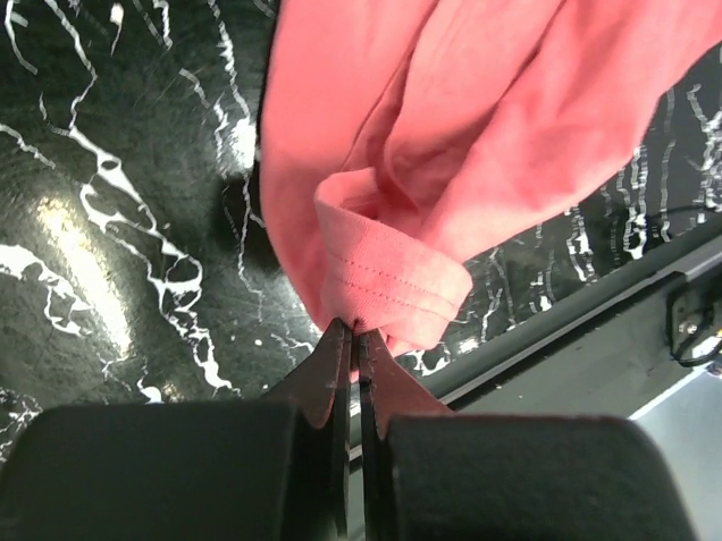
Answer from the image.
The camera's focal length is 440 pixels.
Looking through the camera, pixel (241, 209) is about 9.4 inches away.
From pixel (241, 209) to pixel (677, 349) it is 17.0 inches.
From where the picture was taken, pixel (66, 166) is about 7.9 inches away.
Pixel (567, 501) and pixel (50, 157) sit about 9.4 inches from each other.
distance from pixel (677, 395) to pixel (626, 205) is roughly 9.5 inches
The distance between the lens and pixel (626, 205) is 14.0 inches.
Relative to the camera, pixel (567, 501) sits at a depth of 1.2 inches.
